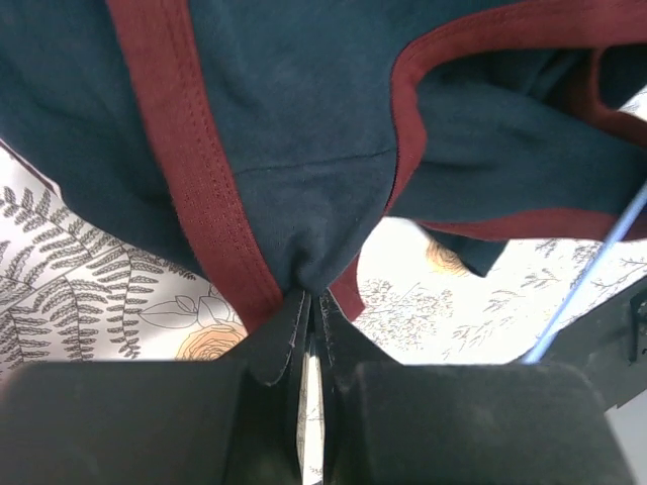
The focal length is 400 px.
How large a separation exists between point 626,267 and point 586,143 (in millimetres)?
196

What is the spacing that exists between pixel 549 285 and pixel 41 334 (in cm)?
30.4

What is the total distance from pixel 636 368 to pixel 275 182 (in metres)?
0.41

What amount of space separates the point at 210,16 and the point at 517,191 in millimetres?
139

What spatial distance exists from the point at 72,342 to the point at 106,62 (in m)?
0.12

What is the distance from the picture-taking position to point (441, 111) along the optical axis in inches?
5.98

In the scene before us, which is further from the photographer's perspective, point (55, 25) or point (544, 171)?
point (544, 171)

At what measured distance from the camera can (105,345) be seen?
6.92 inches

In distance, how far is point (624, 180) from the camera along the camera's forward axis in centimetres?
18.2

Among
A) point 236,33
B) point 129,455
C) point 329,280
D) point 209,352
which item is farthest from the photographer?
point 209,352

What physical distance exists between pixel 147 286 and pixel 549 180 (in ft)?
0.61

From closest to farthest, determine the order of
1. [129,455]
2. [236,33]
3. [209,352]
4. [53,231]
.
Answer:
[129,455]
[236,33]
[53,231]
[209,352]

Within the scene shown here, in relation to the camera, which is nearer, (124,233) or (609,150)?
(124,233)

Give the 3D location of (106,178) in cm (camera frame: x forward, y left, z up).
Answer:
(12.7, 6.8, 2.2)

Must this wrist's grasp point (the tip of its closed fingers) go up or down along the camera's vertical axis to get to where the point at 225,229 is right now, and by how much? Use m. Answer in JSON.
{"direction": "up", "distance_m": 0.023}

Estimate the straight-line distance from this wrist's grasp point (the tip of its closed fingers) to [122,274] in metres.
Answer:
0.08

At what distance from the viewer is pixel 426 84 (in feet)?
0.49

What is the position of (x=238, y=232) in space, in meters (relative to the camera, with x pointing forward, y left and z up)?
(0.114, 0.022, 0.004)

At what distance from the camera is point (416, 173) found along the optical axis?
0.16m

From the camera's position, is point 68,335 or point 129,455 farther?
point 68,335

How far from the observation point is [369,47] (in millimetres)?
124

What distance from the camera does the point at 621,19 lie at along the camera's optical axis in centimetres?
12.8

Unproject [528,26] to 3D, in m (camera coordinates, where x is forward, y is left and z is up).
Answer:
(0.133, -0.072, 0.075)

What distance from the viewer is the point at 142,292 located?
0.17 m

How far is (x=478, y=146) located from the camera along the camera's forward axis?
0.526ft

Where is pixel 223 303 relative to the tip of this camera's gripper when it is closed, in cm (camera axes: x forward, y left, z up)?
(4.2, 4.3, -1.0)

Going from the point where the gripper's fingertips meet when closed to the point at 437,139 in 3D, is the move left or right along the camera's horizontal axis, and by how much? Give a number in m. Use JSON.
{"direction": "right", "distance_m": 0.049}
